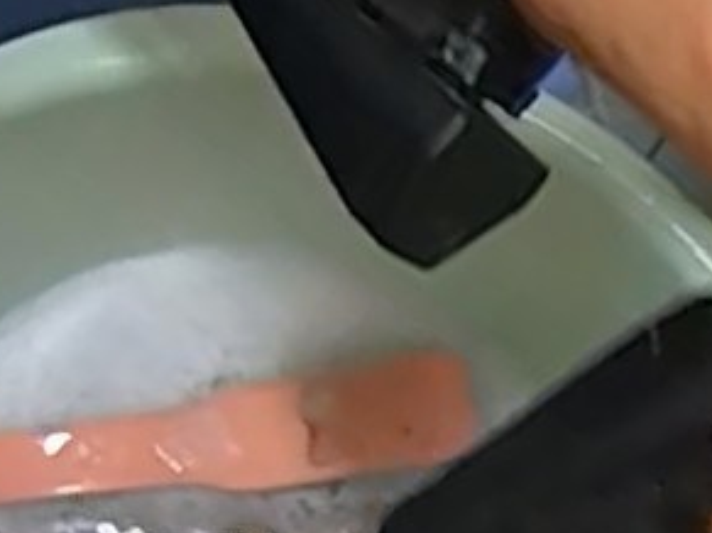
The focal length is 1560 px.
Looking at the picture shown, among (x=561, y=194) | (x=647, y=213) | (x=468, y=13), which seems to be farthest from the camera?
(x=561, y=194)

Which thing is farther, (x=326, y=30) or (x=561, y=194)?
(x=561, y=194)

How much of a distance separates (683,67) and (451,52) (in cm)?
5.7

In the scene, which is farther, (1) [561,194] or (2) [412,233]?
(1) [561,194]

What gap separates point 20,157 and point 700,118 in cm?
40.7

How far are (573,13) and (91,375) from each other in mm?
392

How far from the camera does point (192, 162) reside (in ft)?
2.00

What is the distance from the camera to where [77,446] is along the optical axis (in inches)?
23.36

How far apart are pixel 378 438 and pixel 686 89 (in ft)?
1.20

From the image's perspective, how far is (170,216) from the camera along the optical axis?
0.61m

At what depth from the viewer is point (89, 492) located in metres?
0.59

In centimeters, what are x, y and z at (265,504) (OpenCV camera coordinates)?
(-3.4, 8.9, 58.9)

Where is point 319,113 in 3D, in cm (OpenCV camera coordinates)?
(-0.7, -2.8, 28.9)

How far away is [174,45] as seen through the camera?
0.49 meters

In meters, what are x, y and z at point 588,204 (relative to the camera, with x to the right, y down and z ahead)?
(0.081, -0.022, 0.553)

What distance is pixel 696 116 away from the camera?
23.0 centimetres

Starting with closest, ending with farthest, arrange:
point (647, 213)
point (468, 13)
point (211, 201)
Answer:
1. point (468, 13)
2. point (647, 213)
3. point (211, 201)

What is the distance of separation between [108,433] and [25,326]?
54 mm

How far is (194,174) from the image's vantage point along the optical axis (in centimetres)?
61.0

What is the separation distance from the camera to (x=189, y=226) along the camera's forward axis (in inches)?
24.06

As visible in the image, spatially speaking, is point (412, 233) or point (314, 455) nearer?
point (412, 233)

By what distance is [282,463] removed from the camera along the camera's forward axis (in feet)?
1.94
